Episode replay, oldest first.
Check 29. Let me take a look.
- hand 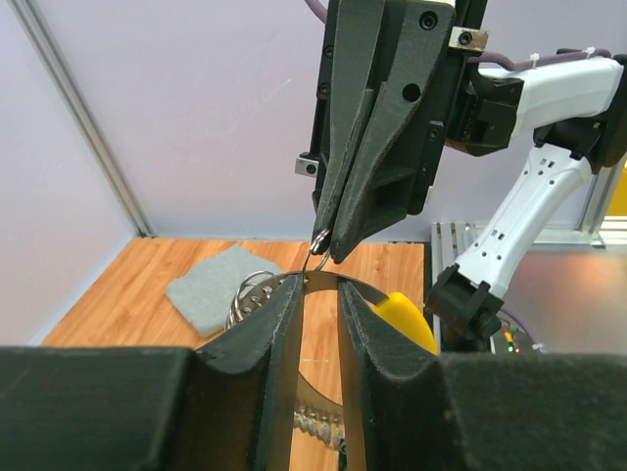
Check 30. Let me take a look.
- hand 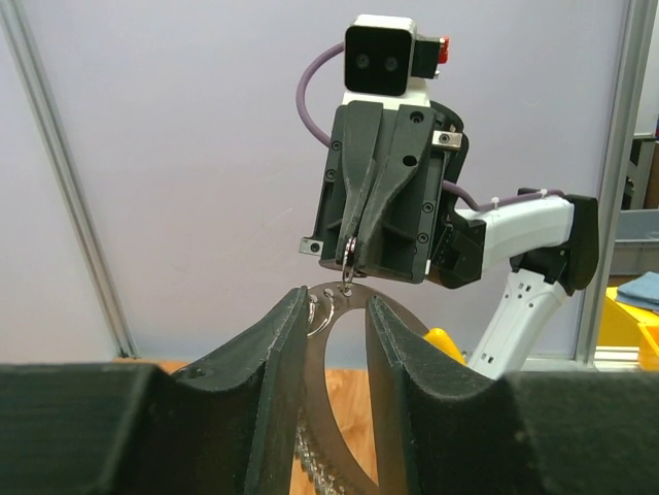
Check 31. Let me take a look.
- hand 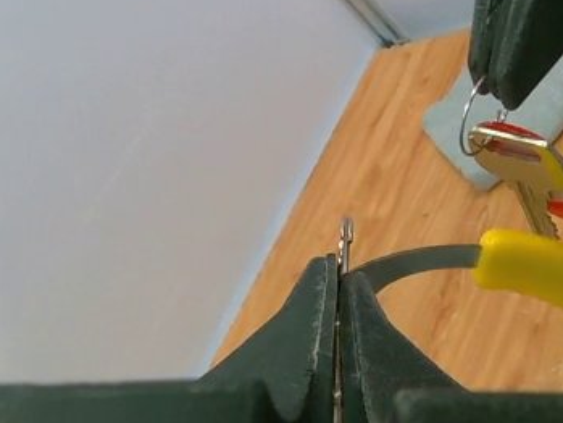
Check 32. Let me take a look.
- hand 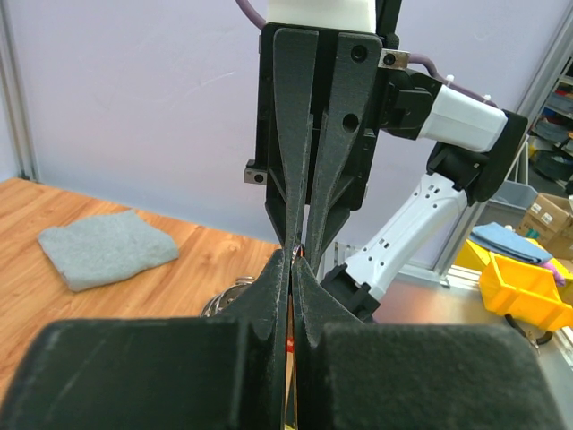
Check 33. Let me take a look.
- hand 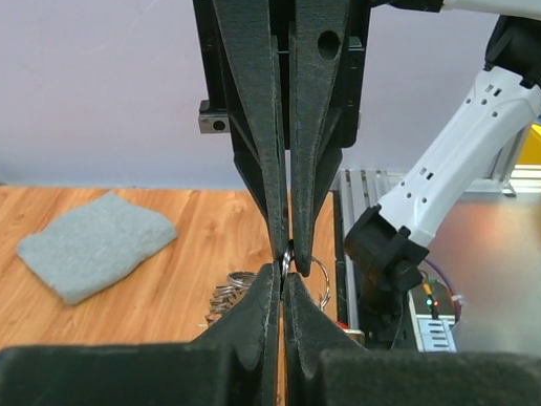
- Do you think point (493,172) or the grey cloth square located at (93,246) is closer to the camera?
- The grey cloth square located at (93,246)
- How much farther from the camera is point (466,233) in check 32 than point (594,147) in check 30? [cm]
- 12.0 centimetres
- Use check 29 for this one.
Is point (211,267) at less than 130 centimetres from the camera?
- Yep
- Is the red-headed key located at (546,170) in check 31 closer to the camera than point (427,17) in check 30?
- Yep
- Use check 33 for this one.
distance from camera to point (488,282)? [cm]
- About 57.5 centimetres
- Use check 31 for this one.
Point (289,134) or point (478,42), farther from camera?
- Point (289,134)
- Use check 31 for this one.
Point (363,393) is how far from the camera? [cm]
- About 7.3 centimetres
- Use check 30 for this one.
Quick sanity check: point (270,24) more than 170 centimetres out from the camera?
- Nope
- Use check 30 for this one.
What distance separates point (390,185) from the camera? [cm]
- About 20.5 centimetres
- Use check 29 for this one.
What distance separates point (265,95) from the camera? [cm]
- About 72.1 centimetres
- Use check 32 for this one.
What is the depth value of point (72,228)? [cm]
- About 66.1 centimetres
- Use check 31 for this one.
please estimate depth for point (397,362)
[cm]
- About 8.5 centimetres
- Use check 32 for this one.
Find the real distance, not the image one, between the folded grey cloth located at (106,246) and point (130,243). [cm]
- About 4.1 centimetres
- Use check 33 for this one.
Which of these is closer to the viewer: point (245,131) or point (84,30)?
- Point (245,131)
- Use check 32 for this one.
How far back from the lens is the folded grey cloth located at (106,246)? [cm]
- About 63.7 centimetres
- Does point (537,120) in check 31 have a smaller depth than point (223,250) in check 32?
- Yep
